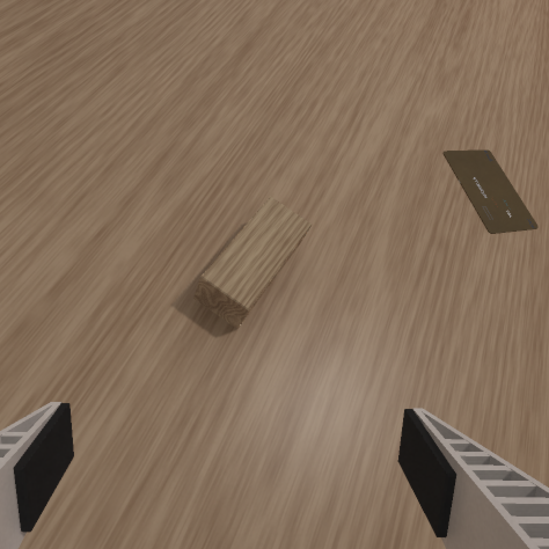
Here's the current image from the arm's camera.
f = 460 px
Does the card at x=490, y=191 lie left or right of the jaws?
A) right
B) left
A
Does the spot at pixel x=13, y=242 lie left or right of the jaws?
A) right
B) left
B
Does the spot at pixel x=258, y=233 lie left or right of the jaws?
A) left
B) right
B
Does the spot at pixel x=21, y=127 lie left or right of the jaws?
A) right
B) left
B
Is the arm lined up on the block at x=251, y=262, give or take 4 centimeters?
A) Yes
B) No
A
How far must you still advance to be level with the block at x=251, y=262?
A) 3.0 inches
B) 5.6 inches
B
